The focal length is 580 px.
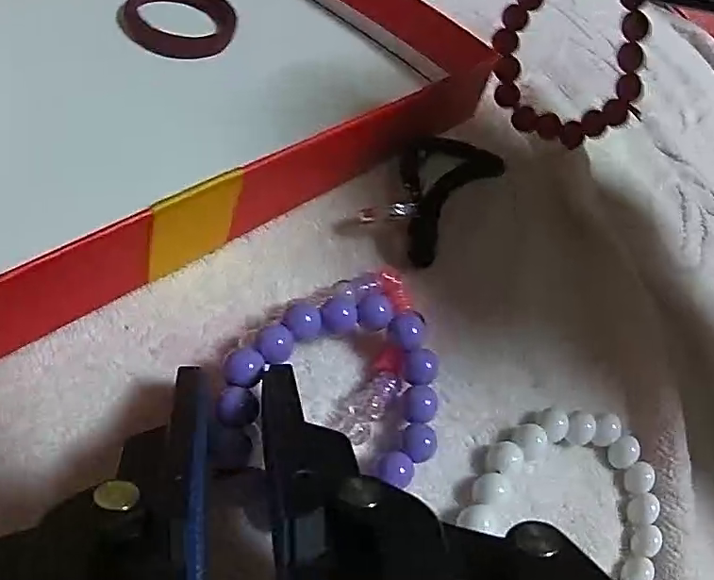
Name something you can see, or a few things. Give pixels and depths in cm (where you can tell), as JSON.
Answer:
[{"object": "clasp", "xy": [443, 190], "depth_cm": 18.5}, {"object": "red box lid", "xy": [198, 208], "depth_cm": 13.1}, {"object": "white bead bracelet", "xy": [593, 474]}, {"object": "purple bead bracelet", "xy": [378, 320]}, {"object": "dark maroon bangle", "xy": [177, 20]}]

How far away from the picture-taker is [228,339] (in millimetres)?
141

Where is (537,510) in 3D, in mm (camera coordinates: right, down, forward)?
(48, 56, 135)

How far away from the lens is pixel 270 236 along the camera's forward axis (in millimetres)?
162

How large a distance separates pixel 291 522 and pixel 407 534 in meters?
0.017

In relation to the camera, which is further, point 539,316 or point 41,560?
point 539,316

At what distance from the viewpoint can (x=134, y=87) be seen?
0.181 metres

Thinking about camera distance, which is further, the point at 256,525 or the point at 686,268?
the point at 686,268

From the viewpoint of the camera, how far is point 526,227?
7.56 inches

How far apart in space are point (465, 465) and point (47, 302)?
0.349 feet

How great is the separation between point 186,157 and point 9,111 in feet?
0.215

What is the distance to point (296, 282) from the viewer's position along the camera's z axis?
0.510ft

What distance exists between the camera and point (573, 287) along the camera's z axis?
18.1 cm

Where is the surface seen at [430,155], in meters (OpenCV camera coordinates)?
(0.027, -0.046, 0.199)

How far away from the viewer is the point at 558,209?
20.2 centimetres

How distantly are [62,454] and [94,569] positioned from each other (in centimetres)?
5.9

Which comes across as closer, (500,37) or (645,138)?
(500,37)

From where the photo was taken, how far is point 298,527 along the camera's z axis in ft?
0.258
